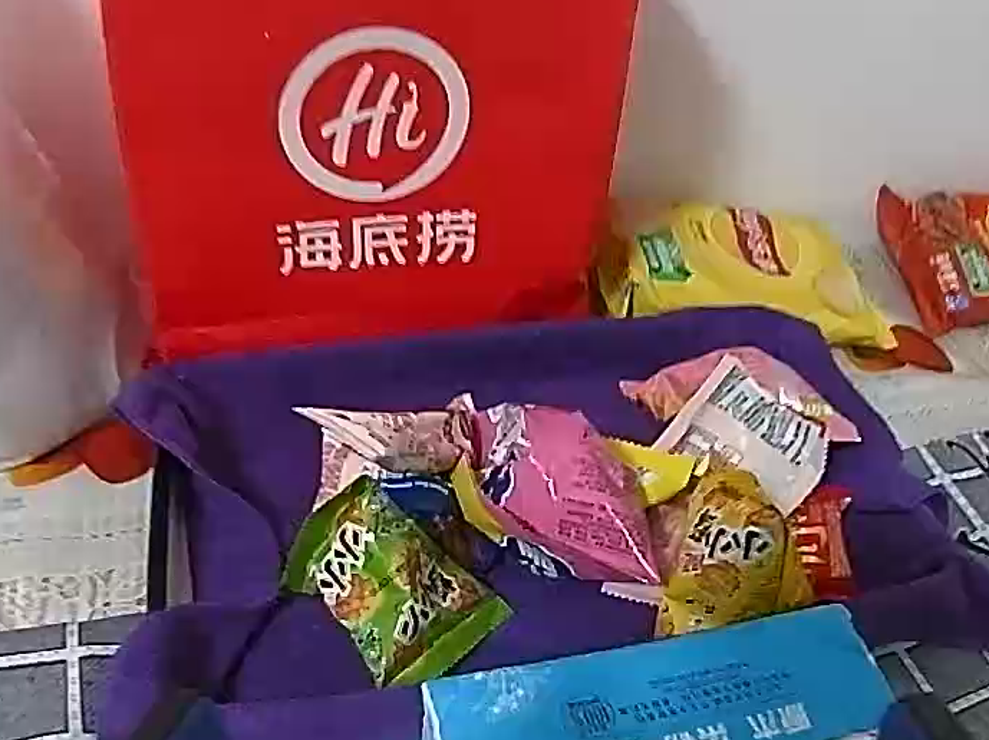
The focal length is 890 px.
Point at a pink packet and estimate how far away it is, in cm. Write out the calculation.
Pixel: (561, 489)
Opposite edges: (492, 409), (640, 582)
Span in pixels = sqrt((640 - 492)^2 + (582 - 409)^2) = 228 px
Real span ≈ 9.0 cm
Distance from the camera = focal length * real span / span in pixels = 890 * 9.0 / 228 = 35.1 cm
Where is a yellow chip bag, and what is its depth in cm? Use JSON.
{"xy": [689, 255], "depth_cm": 50.7}
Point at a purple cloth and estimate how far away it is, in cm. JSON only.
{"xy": [266, 651], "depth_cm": 33.0}
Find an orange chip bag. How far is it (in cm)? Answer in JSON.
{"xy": [976, 255], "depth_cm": 57.7}
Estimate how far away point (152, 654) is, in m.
0.29
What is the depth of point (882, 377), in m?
0.52
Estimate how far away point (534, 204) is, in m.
0.41
